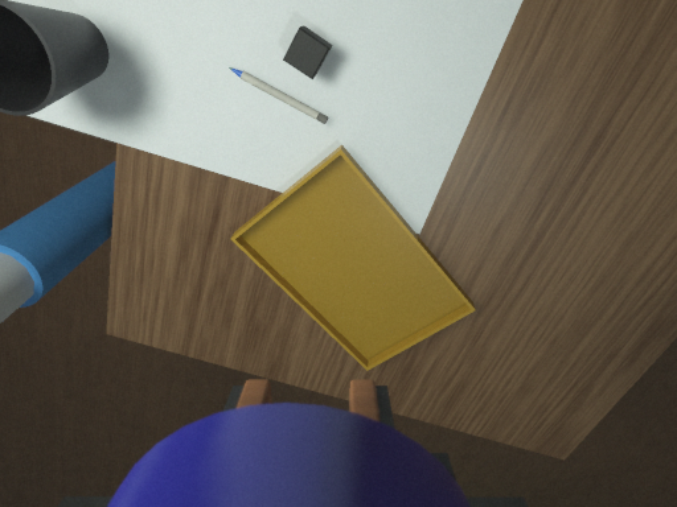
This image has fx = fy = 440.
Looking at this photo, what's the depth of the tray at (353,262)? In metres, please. 0.499 metres
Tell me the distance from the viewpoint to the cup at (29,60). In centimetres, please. 38.8 centimetres
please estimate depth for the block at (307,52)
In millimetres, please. 371 millimetres
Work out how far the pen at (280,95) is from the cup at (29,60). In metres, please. 0.219 metres
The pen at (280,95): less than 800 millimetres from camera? yes
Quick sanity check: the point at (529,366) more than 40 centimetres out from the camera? yes
